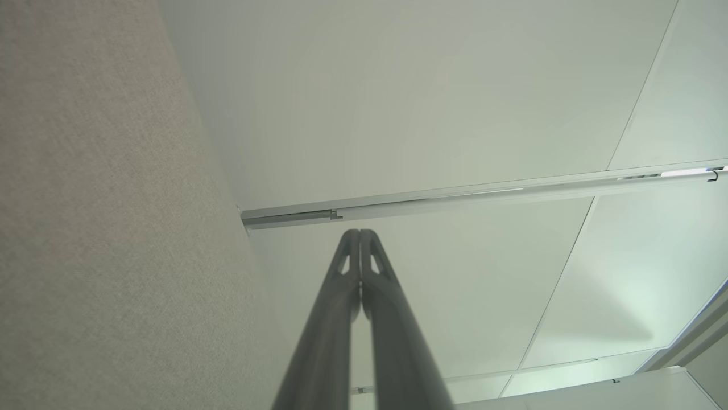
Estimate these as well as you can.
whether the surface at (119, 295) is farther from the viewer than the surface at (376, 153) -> No.
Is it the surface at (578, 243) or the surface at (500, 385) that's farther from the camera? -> The surface at (500, 385).
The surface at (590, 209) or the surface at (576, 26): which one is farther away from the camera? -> The surface at (590, 209).
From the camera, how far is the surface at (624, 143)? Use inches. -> 28.6 inches.
